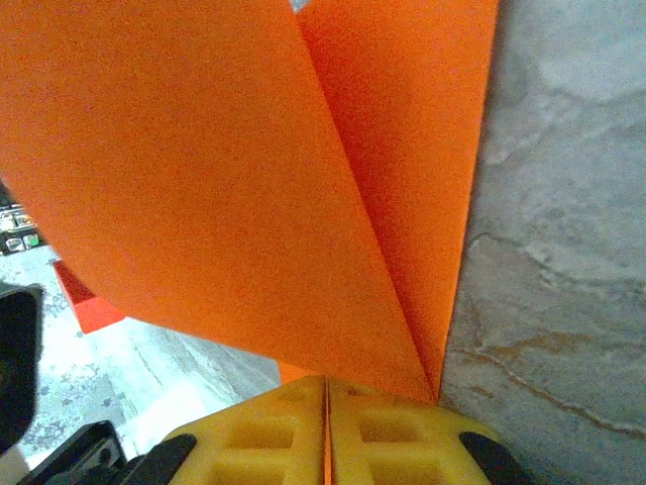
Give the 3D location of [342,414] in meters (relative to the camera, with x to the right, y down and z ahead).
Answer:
(0.003, 0.031, 0.071)

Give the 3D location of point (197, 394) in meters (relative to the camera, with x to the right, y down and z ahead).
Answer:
(-0.067, 0.080, 0.207)

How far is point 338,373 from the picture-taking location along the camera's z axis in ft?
0.26

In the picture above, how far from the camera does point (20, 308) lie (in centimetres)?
9.3

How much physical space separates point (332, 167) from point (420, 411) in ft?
0.15

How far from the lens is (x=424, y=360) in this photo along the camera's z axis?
70mm

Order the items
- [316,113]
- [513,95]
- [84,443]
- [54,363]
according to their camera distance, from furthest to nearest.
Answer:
1. [54,363]
2. [84,443]
3. [316,113]
4. [513,95]

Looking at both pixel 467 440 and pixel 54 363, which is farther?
pixel 54 363

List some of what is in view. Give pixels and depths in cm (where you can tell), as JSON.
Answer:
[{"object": "paper", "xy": [231, 171]}, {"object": "small red block", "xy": [86, 303], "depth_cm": 27.0}]

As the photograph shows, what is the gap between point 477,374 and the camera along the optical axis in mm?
63

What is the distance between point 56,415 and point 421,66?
69.9cm

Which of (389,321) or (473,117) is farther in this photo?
(389,321)

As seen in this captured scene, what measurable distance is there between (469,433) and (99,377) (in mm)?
669

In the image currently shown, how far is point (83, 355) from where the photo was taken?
23.03 inches

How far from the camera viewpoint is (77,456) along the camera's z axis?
133 mm

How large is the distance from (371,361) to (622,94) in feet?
0.18

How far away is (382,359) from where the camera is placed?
75 millimetres

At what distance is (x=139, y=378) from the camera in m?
0.35
